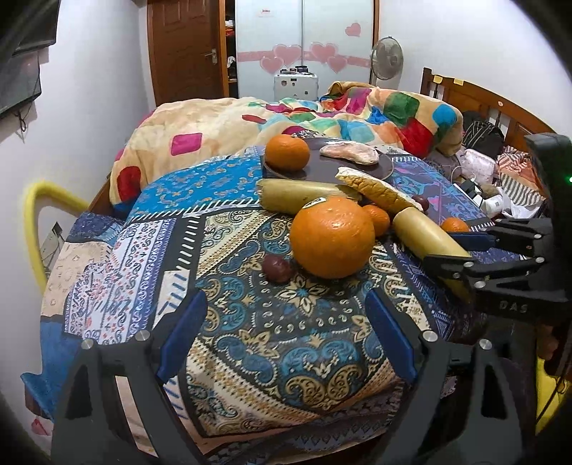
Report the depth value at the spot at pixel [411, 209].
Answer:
19.1 centimetres.
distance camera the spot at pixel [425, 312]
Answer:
13.7 centimetres.
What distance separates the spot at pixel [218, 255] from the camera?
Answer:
19.9 centimetres.
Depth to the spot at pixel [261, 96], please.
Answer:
179.5 centimetres.
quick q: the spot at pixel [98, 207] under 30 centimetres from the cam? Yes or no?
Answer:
No.
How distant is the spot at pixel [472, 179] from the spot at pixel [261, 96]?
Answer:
186.7 centimetres.
